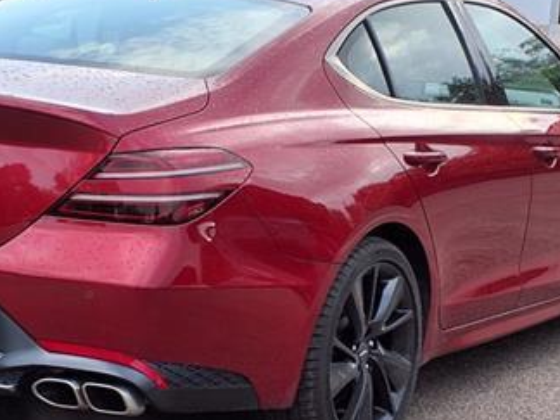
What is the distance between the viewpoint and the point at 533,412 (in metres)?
4.76

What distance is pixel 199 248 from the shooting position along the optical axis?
3.44 metres

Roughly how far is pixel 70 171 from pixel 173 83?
466 millimetres

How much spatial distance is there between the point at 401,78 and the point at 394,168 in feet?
1.54

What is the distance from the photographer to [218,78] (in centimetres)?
378

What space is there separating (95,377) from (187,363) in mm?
249

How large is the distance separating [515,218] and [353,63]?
1.01 meters

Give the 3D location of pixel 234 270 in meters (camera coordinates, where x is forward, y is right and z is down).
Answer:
(3.51, -0.12, 0.16)

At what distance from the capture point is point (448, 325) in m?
4.55

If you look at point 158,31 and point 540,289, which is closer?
point 158,31

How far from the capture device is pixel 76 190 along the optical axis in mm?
3412

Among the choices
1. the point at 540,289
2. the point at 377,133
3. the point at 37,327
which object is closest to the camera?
the point at 37,327

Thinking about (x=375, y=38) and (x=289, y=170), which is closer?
(x=289, y=170)

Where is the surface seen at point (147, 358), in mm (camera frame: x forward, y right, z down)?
(3433, -348, 391)

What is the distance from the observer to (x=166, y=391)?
11.4 feet

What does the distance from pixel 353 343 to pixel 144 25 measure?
1.21 metres

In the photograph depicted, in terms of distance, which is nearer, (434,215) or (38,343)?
(38,343)

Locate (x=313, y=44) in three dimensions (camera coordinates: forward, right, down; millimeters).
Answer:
(4082, 104, -515)

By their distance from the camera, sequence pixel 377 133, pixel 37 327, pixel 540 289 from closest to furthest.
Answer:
pixel 37 327 → pixel 377 133 → pixel 540 289

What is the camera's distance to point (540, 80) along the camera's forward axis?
5.35m

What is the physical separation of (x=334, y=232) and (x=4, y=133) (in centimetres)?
98

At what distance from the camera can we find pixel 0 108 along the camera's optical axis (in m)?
3.51

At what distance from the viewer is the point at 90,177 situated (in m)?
3.41
